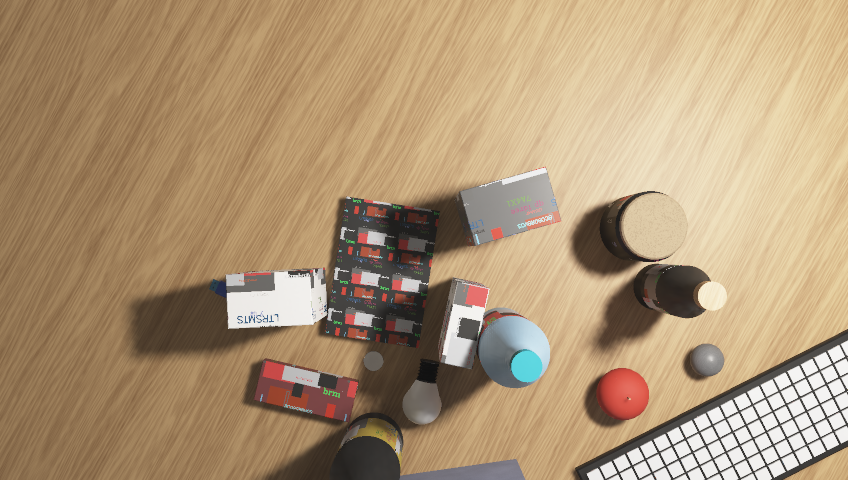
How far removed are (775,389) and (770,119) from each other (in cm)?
34.4

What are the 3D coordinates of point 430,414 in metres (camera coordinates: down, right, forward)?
(0.215, 0.008, 1.151)

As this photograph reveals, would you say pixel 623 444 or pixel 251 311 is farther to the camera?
pixel 623 444

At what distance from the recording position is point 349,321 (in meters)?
1.180

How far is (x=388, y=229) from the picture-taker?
1.181 m

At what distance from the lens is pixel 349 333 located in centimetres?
118.0

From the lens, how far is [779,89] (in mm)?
1199

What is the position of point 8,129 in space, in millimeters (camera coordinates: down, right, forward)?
(-142, -534, 1199)

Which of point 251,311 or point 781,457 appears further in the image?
point 781,457

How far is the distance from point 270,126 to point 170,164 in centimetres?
13.7

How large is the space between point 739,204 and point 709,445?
309 millimetres

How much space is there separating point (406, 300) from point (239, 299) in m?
0.232

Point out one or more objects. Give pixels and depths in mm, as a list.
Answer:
- box (306, 390): 1171 mm

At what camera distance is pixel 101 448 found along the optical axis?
3.920ft

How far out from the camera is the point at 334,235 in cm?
119.7

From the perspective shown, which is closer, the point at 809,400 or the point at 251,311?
the point at 251,311

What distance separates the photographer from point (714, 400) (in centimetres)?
118.2

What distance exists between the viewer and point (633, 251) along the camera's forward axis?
3.530 feet
